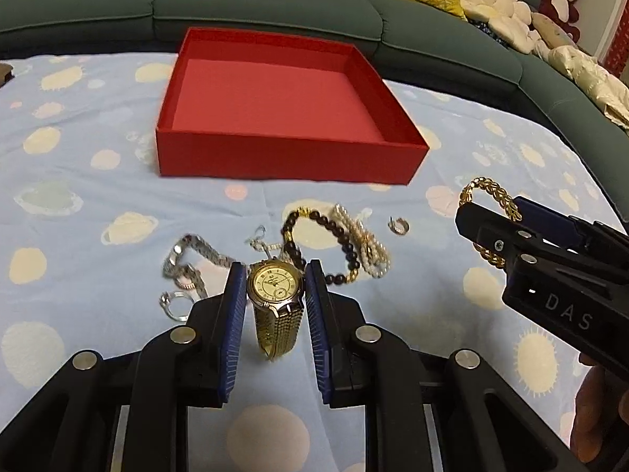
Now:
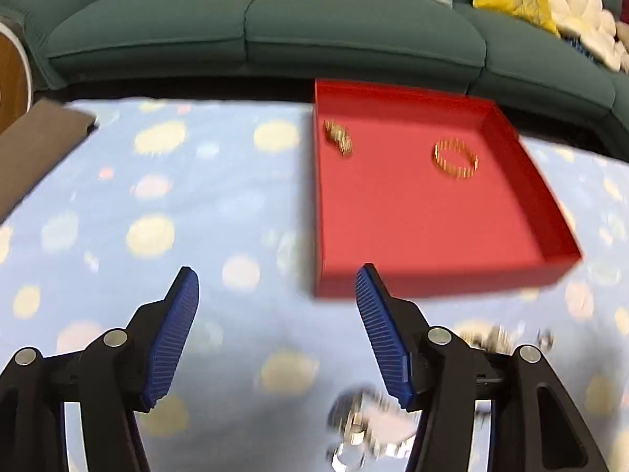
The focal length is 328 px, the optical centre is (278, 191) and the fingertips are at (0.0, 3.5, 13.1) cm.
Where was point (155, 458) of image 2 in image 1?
[15, 304]
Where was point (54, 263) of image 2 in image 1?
out of view
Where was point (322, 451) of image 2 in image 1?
[158, 297]
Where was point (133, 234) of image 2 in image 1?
[29, 142]
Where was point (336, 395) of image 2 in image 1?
[171, 248]
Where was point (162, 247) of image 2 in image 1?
[50, 148]
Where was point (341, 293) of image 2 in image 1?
[186, 171]
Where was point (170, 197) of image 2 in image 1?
[62, 115]
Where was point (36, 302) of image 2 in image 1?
out of view
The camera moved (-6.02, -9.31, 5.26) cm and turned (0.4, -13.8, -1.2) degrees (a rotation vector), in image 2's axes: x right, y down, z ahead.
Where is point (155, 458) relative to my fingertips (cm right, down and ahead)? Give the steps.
Match in image 1: (15, 304)
Lens distortion: too large to triangulate
Depth by eye ≈ 14.6 cm
Right of the camera ≈ -7.9 cm
Down from the camera ≈ 17.0 cm
Offset = (right, down, depth) − fingertips = (-7.9, 17.0, 14.6) − (0.0, 3.5, 13.1) = (-7.9, 13.5, 1.5) cm
If I closed now, would that point be between the fingertips? no
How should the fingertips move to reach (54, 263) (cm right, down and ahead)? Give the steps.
Match in image 1: out of view, so can't triangulate
Depth by eye ≈ 24.3 cm
Right of the camera ≈ -20.4 cm
Down from the camera ≈ 6.5 cm
Offset = (right, down, depth) − fingertips = (-20.4, 6.5, 24.3) − (0.0, 3.5, 13.1) = (-20.4, 3.0, 11.2) cm
If I closed now, would that point be between the fingertips? no
